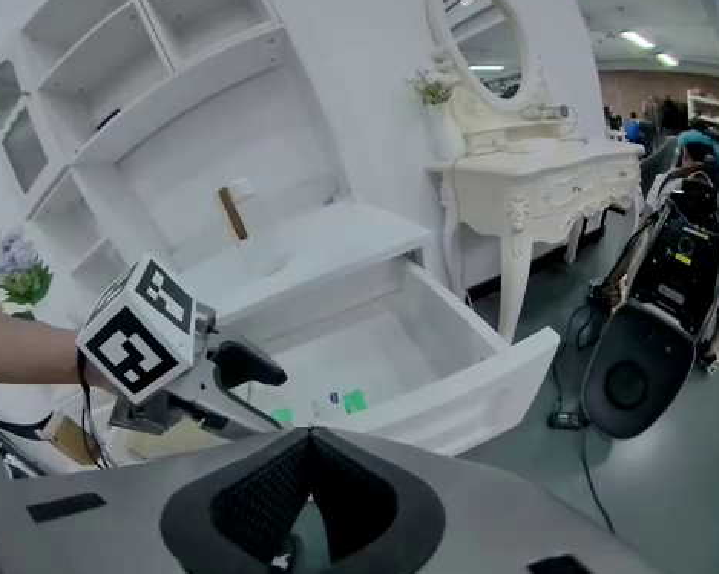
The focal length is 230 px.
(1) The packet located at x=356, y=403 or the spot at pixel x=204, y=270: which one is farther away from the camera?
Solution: the spot at pixel x=204, y=270
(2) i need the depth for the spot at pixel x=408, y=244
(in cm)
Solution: 33.3 cm
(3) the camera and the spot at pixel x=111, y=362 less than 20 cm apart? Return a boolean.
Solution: true
